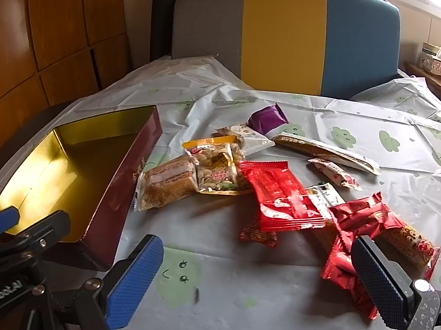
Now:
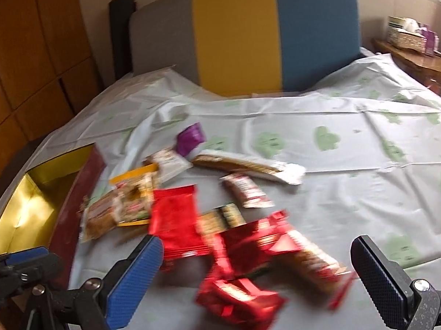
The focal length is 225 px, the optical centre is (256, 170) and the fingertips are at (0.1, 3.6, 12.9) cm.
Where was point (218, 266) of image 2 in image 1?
[340, 238]
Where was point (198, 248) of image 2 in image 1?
[313, 220]
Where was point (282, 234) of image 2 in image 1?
[387, 212]
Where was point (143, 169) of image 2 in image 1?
[220, 138]
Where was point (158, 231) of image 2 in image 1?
[264, 200]
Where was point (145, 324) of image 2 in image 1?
[241, 309]
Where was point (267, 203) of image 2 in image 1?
[357, 187]
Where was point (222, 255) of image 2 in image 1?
[339, 228]
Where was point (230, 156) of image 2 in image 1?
[312, 142]
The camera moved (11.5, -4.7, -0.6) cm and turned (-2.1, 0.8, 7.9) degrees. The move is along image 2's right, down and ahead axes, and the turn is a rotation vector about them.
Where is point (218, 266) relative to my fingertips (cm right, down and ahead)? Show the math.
Same point in image 1: (340, 238)
Lens distortion: too large to triangulate
Estimated depth ≈ 19.1 cm
Right of the camera ≈ -3.5 cm
Down from the camera ≈ 8.8 cm
Offset = (right, down, depth) - fingertips = (-3.5, 8.8, 19.1) - (0.1, 3.6, 12.9) = (-3.6, 5.2, 6.2) cm
Between the fingers? no
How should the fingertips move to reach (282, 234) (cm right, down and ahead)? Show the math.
Same point in image 1: (387, 212)
Lens distortion: too large to triangulate
Estimated depth ≈ 21.7 cm
Right of the camera ≈ 2.6 cm
Down from the camera ≈ 6.4 cm
Offset = (right, down, depth) - fingertips = (2.6, 6.4, 21.7) - (0.1, 3.6, 12.9) = (2.5, 2.8, 8.8) cm
Between the fingers? no
